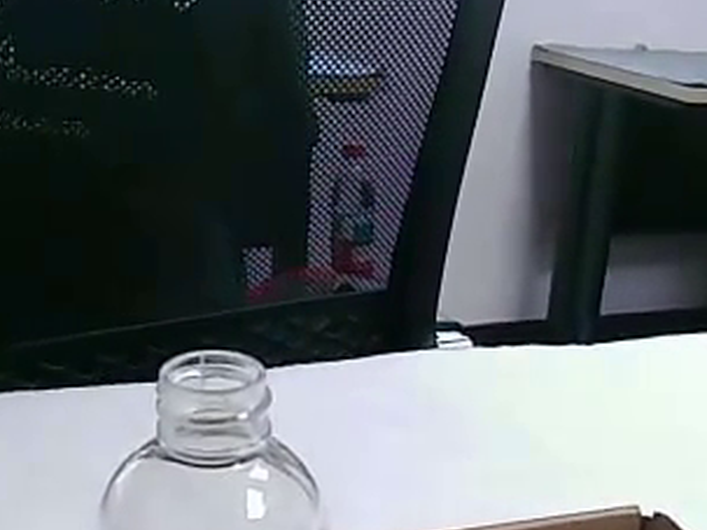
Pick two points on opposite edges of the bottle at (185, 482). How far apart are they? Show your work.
True size ≈ 3.5 cm
Opposite edges: (98, 523), (278, 440)
Size in pixels = √((278 - 98)² + (523 - 440)²) = 198 px
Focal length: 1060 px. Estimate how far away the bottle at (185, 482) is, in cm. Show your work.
Distance = focal length × true size / size in pixels = 1060 × 3.5 / 198 = 18.7 cm
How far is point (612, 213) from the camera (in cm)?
253.9
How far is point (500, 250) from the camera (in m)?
2.695
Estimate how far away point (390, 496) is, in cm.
33.0
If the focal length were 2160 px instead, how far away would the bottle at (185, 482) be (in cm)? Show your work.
Distance = focal length × true size / size in pixels = 2160 × 3.5 / 198 = 38.2 cm
